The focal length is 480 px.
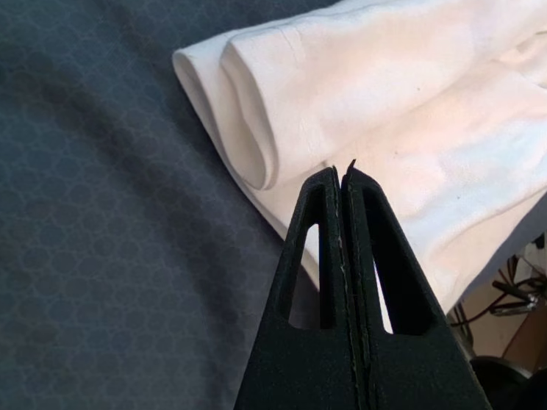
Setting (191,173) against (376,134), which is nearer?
(191,173)

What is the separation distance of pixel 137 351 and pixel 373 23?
0.510 ft

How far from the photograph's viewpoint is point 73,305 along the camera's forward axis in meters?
0.151

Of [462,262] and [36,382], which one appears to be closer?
[36,382]

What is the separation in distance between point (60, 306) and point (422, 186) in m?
0.161

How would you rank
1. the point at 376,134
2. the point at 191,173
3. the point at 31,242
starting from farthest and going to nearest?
the point at 376,134 > the point at 191,173 > the point at 31,242

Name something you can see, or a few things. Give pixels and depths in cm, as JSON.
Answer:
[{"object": "garment", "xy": [451, 98], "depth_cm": 25.1}]

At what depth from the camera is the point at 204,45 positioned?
166 mm

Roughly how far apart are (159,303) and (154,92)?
0.073 meters

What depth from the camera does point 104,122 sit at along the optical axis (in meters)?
0.156

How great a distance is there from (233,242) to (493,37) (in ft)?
0.612

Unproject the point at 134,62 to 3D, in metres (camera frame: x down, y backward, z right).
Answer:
(-0.048, -0.163, -0.047)

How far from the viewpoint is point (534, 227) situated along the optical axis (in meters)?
0.358

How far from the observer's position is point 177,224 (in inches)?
6.60

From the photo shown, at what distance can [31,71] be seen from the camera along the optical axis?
0.145 m

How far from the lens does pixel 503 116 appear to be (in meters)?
0.273

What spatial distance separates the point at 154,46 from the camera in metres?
0.168

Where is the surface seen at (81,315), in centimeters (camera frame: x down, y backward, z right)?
(3.5, -15.3, -6.0)
